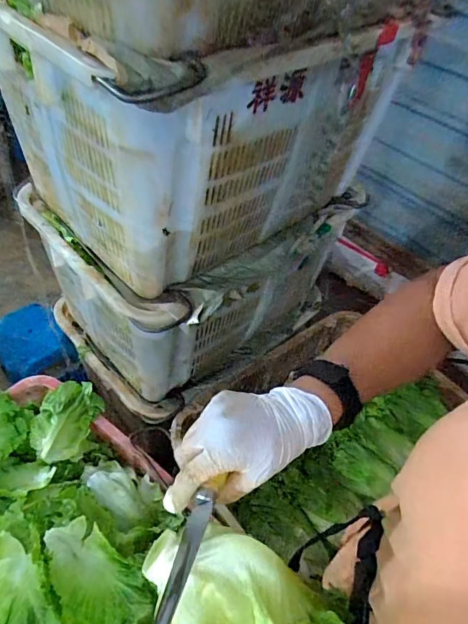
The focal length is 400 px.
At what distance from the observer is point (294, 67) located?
50.7 cm

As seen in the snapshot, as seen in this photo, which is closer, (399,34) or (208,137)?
(208,137)

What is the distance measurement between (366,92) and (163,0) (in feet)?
1.471

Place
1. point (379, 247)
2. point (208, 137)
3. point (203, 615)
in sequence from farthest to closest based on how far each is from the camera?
point (379, 247) → point (208, 137) → point (203, 615)

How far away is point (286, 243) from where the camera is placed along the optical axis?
80.0cm

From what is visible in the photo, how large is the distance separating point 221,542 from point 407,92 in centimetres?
103.8

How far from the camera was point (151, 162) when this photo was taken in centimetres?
47.9

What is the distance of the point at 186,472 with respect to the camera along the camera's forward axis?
297mm

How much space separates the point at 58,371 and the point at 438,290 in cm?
115.0

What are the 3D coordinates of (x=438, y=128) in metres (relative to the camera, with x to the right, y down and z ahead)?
(0.518, -0.464, 1.110)

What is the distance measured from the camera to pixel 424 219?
1.192 m

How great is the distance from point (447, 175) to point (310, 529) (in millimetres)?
929

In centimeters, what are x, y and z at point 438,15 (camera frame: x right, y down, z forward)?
(30.0, -43.6, 65.7)

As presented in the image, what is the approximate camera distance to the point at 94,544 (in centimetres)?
59.0

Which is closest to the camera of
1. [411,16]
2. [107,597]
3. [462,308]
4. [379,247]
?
[462,308]

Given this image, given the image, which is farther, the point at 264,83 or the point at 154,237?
the point at 154,237

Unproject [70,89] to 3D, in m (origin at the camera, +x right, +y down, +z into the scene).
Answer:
(-0.190, -0.253, 0.466)

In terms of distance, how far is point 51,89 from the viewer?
1.583 feet

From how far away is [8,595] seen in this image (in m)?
0.539

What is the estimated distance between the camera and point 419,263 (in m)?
1.272

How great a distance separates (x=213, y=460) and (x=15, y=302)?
5.153 feet

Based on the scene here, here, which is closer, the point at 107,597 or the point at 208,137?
the point at 208,137

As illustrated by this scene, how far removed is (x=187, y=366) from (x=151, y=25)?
59.9 centimetres
